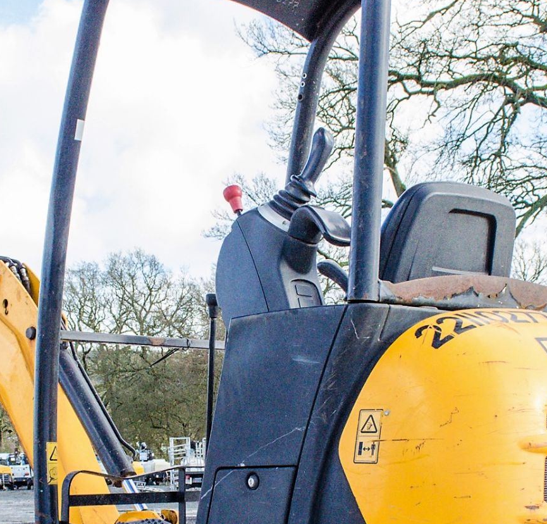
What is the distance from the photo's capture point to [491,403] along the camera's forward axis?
2800 millimetres

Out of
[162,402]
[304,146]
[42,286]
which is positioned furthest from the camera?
[162,402]

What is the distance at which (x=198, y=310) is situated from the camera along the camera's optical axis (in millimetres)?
16806

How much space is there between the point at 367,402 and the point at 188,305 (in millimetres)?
14773

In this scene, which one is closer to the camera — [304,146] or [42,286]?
[42,286]

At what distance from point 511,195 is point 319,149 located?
719 inches

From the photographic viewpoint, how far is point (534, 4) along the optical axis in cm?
2230

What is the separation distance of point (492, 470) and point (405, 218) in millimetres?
864

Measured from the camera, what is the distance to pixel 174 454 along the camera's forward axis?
20.0 ft

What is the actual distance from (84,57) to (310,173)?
0.93 meters

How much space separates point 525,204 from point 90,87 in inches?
709

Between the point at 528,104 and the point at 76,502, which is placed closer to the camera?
the point at 76,502

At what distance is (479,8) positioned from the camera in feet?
72.1

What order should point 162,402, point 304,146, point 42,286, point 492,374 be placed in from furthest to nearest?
point 162,402, point 304,146, point 42,286, point 492,374

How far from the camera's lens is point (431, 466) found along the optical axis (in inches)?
110

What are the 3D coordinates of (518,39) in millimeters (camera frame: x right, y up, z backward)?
(4765, 4293, -22515)

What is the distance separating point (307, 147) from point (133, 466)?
1.49 meters

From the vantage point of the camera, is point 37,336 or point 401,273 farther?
point 37,336

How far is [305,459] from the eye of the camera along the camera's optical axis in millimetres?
3049

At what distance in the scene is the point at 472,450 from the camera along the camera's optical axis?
2768mm

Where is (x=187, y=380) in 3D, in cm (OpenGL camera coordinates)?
(-59, -82, -770)

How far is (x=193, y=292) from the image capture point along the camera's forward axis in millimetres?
20969

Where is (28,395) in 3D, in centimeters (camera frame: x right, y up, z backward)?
(-109, -59, -493)
